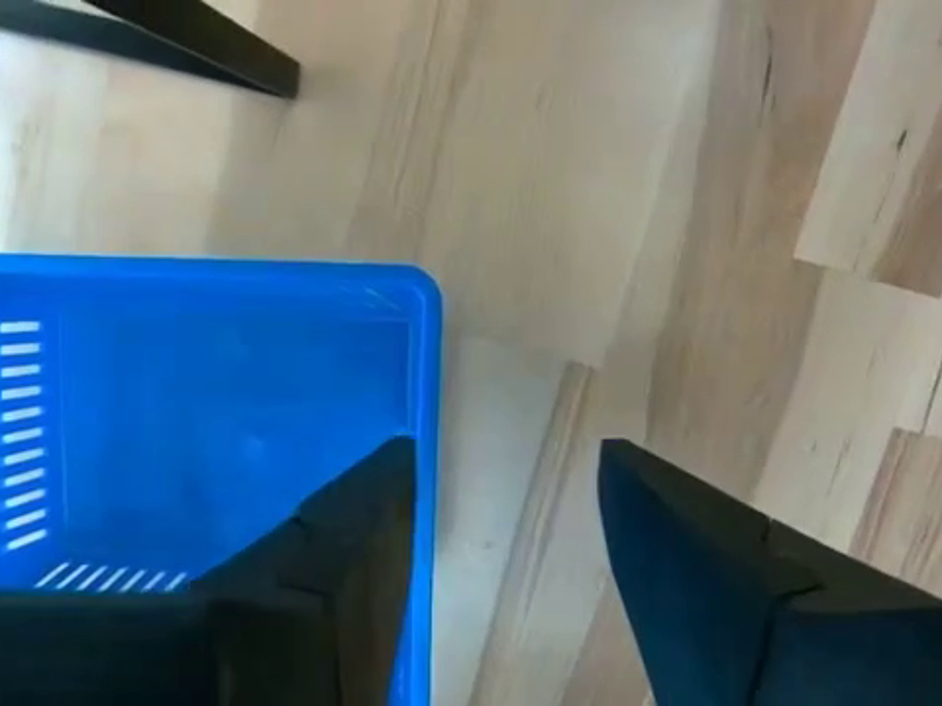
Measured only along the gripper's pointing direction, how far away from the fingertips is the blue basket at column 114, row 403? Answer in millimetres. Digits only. 97
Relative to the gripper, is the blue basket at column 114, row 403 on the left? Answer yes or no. Yes
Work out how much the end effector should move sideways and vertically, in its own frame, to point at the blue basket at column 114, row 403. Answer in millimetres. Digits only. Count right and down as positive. (-127, 31)
